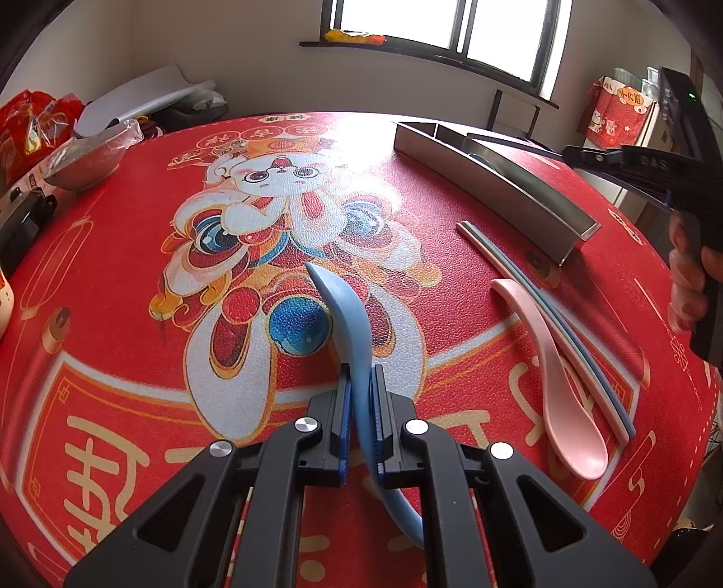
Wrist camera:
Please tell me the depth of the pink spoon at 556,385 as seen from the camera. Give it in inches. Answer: 5
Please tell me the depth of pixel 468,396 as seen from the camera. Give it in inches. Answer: 5
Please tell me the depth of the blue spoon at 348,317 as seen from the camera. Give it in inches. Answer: 5
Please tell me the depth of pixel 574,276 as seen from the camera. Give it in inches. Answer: 8
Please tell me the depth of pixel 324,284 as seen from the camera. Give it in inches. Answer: 5
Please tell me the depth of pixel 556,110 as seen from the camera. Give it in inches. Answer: 45
